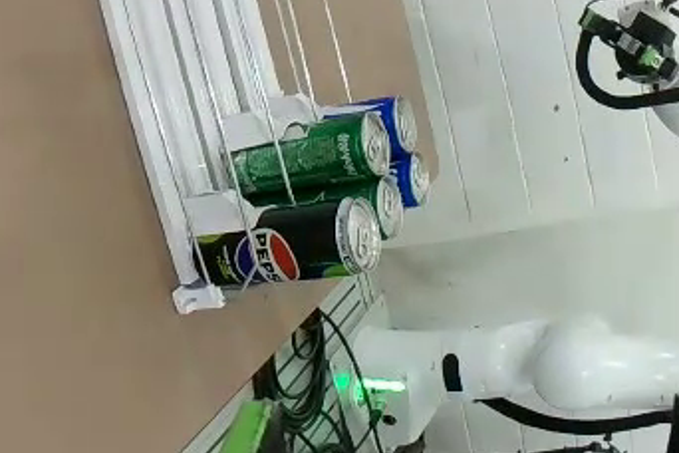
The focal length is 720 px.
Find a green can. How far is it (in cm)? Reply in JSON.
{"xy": [340, 150], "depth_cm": 54.3}
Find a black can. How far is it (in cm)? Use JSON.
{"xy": [326, 239], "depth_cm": 48.5}
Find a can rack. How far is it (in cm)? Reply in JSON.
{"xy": [185, 24], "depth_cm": 57.0}
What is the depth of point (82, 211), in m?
0.453
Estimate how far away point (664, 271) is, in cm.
200.7
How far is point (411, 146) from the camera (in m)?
0.628
